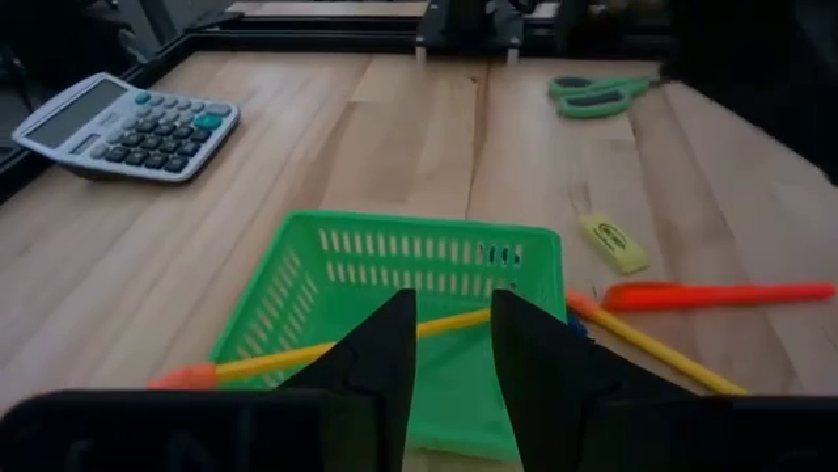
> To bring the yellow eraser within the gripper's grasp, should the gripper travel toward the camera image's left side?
No
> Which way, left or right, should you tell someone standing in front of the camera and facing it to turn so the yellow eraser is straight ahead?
Left
